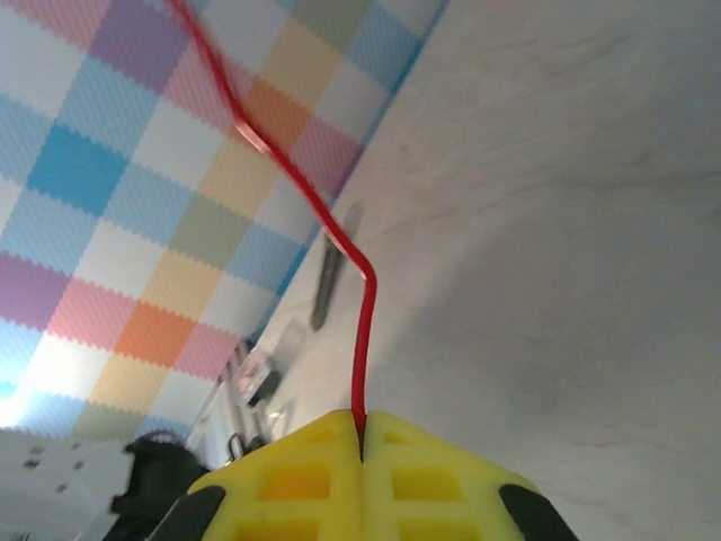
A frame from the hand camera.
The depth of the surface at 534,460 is 24.2 centimeters.
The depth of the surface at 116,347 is 63.3 centimeters.
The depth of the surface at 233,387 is 64.1 centimeters.
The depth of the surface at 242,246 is 65.1 centimeters.
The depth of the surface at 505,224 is 33.3 centimeters.
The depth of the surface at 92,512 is 31.1 centimeters.
